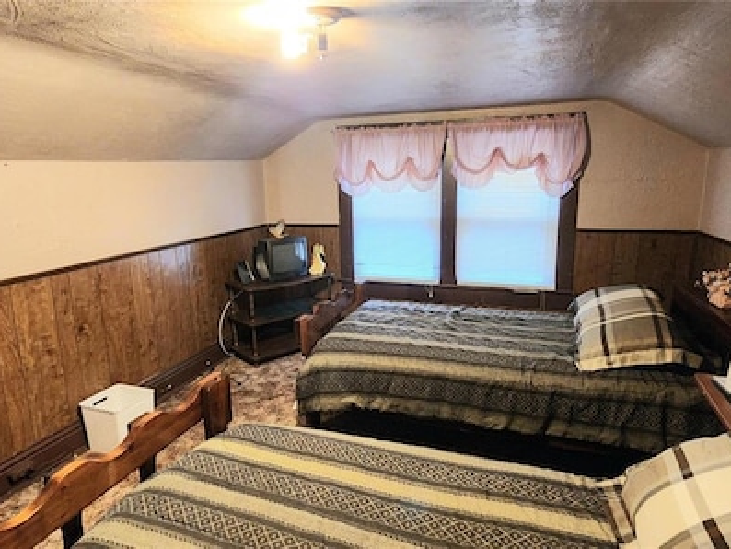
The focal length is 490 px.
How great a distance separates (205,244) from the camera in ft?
12.2

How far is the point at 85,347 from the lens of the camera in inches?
110

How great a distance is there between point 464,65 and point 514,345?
1.41 meters

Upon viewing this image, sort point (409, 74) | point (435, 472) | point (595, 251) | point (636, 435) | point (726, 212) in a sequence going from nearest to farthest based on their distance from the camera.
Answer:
point (435, 472) → point (636, 435) → point (409, 74) → point (726, 212) → point (595, 251)

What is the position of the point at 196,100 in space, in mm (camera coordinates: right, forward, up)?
(-941, 2677, 964)

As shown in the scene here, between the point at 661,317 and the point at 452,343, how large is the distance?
0.98m

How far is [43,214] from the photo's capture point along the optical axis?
8.16 feet

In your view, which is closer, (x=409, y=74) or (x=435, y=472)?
(x=435, y=472)

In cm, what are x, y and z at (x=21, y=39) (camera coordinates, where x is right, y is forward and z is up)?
(-115, 160, 78)

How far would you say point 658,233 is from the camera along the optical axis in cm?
351

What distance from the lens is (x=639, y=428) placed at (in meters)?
2.09

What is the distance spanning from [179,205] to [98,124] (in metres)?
1.04

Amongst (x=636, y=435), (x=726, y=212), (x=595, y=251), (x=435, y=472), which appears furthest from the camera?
(x=595, y=251)

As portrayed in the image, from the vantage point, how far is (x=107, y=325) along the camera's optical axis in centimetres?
293

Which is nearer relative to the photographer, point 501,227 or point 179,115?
point 179,115

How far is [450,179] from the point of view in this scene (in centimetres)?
387

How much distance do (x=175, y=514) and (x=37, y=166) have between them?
202cm

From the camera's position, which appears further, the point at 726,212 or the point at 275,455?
the point at 726,212

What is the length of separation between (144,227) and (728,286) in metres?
3.27

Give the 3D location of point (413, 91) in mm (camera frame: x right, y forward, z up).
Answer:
(287, 2949, 1109)

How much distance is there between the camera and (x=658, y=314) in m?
2.31

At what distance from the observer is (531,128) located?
354 cm

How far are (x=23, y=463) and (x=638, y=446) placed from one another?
2934mm
